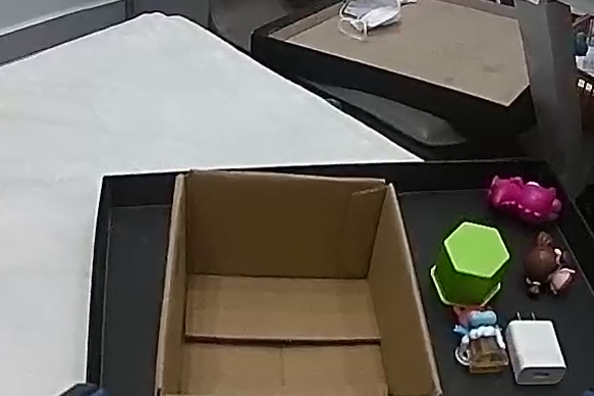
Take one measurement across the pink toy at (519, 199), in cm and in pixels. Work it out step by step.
True size ≈ 7.1 cm
Endpoints: (487, 187), (560, 214)
Size in the image = √((560 - 487)² + (214 - 187)²) = 78 px
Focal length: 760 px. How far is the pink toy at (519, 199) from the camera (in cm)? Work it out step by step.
Distance = focal length · true size / size in the image = 760 · 7.1 / 78 = 69.2 cm
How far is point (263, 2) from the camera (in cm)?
110.3
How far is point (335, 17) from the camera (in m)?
1.08
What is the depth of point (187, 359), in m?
0.51
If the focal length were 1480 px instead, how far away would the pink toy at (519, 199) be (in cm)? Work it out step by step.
Distance = focal length · true size / size in the image = 1480 · 7.1 / 78 = 134.7 cm
